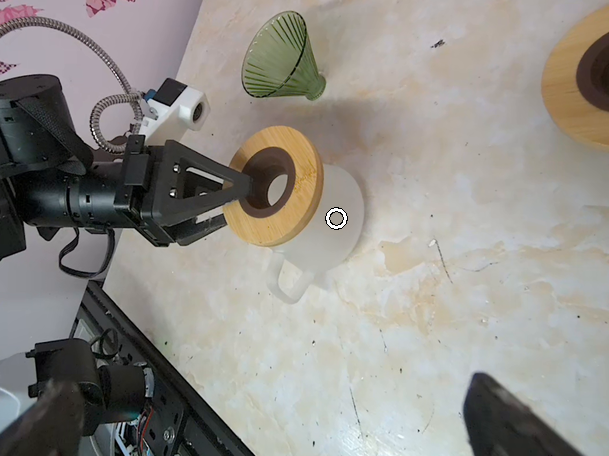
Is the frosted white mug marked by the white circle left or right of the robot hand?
Right

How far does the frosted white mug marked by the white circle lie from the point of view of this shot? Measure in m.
0.340 m

